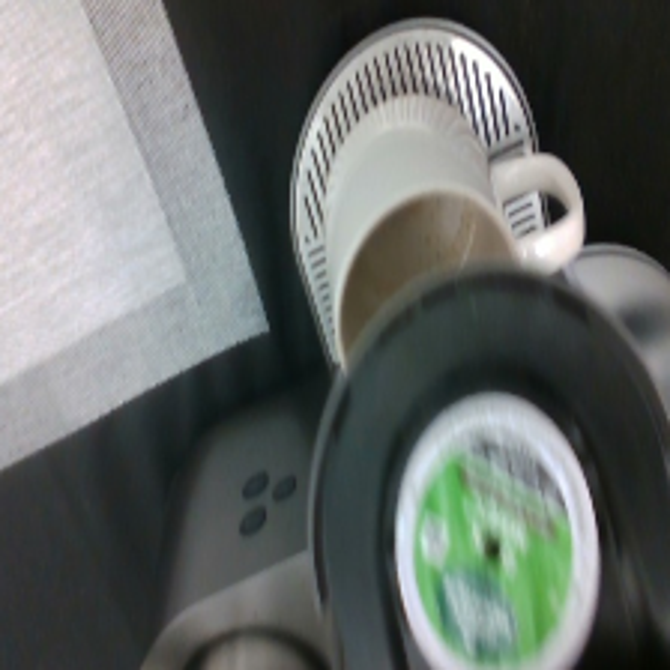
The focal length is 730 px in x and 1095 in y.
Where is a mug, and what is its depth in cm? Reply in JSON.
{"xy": [432, 210], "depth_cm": 43.8}
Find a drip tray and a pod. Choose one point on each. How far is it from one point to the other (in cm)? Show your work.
Drip tray: pixel (432, 67), depth ~ 41.3 cm
Pod: pixel (501, 530), depth ~ 18.5 cm
Gap in the image plane ~ 13.3 cm
Depth gap = 41.3 - 18.5 = 22.8 cm
Total distance = sqrt(gap in the image plane**2 + depth gap**2) = sqrt(13.3**2 + 22.8**2) = 26.4 cm
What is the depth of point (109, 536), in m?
0.544
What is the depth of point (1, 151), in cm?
44.3
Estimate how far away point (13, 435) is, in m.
0.512
